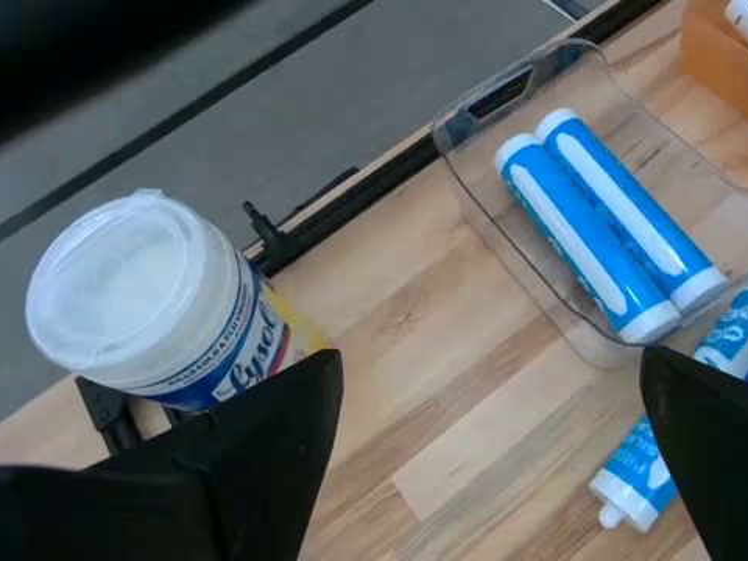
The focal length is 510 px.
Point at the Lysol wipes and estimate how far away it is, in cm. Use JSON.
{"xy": [158, 318], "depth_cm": 25.7}
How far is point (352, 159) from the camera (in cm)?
167.8
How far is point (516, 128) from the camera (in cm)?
54.1
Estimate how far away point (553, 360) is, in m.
0.436
